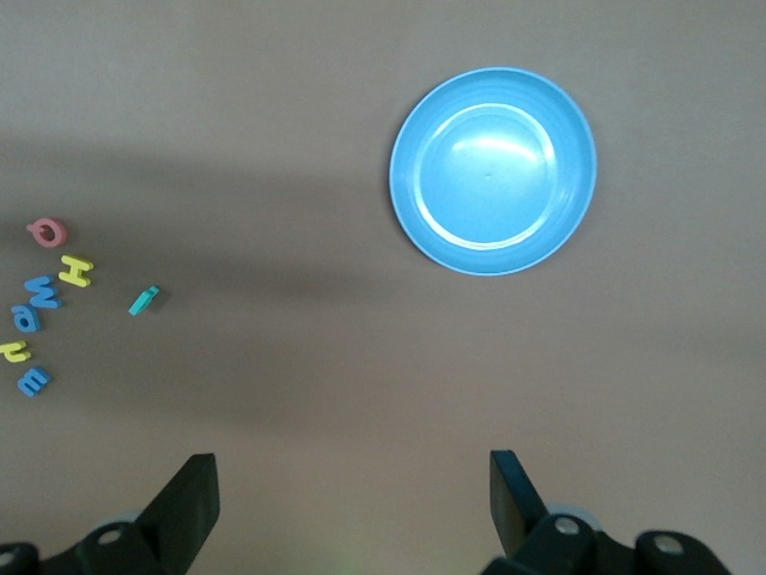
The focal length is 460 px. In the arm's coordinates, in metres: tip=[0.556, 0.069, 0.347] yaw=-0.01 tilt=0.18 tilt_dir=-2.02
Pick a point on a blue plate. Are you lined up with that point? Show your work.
Blue plate: at (493, 158)
Spot straight below the gripper: (397, 255)
Error right in the image ≈ 0.096 m
Error up in the image ≈ 0.100 m
Image right, in the arm's axes = (cos(yaw), sin(yaw)) = (cos(-0.01), sin(-0.01)) = (1.000, -0.010)
Image up, in the arm's axes = (-sin(yaw), cos(yaw)) = (0.010, 1.000)
Move = error right * image right + error up * image up = 0.096 * (1.000, -0.010) + 0.100 * (0.010, 1.000) = (0.097, 0.099) m
New position = tip + move = (0.556, 0.069) + (0.097, 0.099) = (0.653, 0.168) m
Length of the move = sqrt(0.097^2 + 0.099^2) = 0.139 m
Lined up (within 0.02 m)? 0.139 >= 0.02, so no
